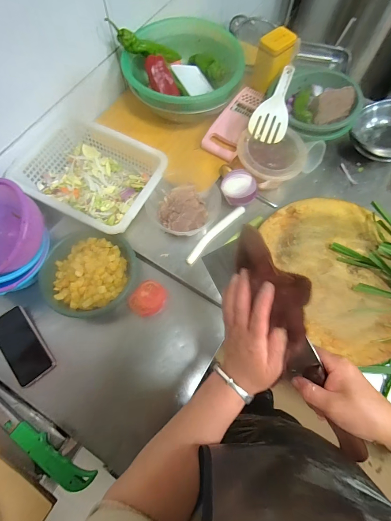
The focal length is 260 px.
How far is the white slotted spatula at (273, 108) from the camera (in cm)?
68.3
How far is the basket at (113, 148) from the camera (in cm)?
62.3
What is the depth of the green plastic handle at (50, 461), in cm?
46.6
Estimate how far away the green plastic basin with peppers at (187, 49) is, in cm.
73.1
